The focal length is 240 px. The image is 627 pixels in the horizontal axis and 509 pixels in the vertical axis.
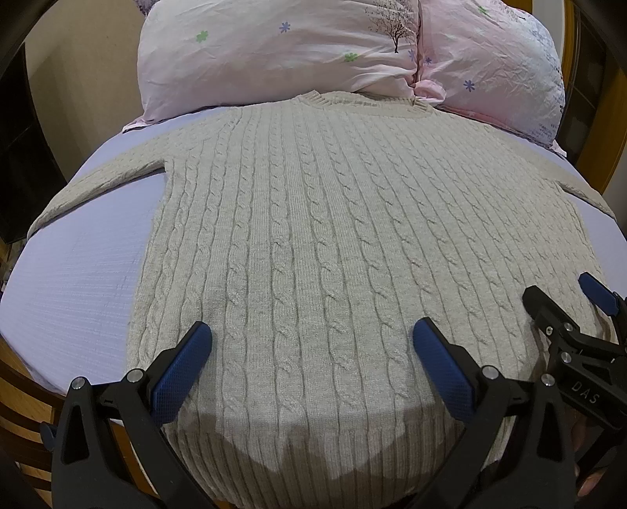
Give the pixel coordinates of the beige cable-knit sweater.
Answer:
[314,254]

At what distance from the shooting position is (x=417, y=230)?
149mm

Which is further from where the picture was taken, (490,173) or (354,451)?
(490,173)

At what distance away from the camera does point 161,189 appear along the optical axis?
0.185 metres

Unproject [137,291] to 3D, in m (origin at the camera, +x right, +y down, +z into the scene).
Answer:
(-0.103, 0.020, 0.114)

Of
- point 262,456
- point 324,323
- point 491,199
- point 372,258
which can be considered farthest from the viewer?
point 491,199

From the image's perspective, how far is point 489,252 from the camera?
138 mm

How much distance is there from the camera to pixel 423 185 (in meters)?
0.182

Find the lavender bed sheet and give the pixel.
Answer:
(86,274)

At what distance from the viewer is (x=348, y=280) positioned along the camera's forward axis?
0.414 ft

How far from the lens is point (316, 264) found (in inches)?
5.20

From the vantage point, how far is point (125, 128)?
333 millimetres

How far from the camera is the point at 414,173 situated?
19.3cm

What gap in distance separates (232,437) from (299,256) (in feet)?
0.328

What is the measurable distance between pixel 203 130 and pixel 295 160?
0.527 feet

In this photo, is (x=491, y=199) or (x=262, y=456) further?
(x=491, y=199)

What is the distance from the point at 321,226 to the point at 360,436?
0.118 metres

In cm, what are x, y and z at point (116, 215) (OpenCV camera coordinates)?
(-18.3, -4.1, 16.9)
